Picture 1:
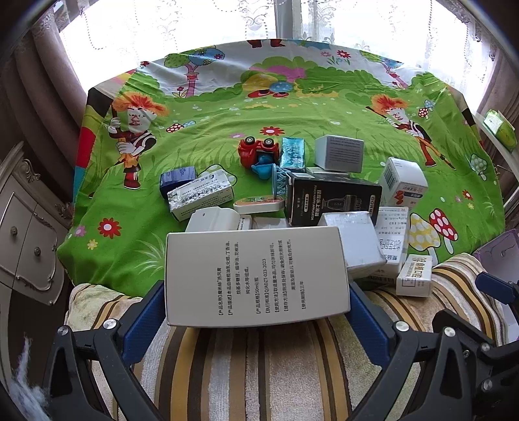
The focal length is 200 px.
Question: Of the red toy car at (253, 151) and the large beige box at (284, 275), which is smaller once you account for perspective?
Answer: red toy car

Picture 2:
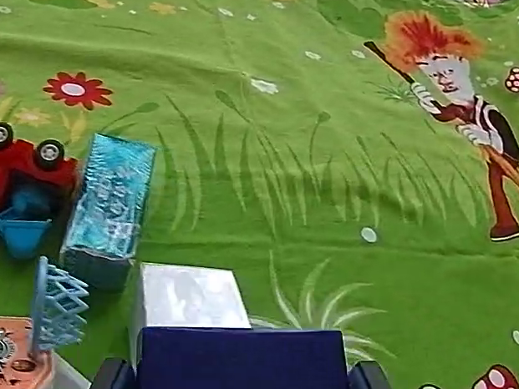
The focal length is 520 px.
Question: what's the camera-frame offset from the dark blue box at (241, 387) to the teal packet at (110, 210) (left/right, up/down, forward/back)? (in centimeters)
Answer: left: 5.4 / up: 4.3 / forward: 10.4

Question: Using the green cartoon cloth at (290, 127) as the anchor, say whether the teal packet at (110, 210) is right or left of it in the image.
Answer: left

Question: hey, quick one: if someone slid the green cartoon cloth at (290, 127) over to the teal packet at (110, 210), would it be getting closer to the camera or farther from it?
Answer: closer

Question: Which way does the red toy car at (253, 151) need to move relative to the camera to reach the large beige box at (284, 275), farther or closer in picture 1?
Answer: closer

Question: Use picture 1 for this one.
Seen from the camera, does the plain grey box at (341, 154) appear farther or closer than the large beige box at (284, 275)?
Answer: farther

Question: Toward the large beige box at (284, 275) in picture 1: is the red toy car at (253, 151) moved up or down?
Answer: down

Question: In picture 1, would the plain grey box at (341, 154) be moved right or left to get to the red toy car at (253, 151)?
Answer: left

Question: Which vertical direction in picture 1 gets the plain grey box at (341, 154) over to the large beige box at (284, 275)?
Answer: down

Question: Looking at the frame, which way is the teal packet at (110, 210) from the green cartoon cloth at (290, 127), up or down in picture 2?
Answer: down

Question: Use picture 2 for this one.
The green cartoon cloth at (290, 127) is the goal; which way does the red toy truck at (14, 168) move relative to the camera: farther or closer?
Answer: farther

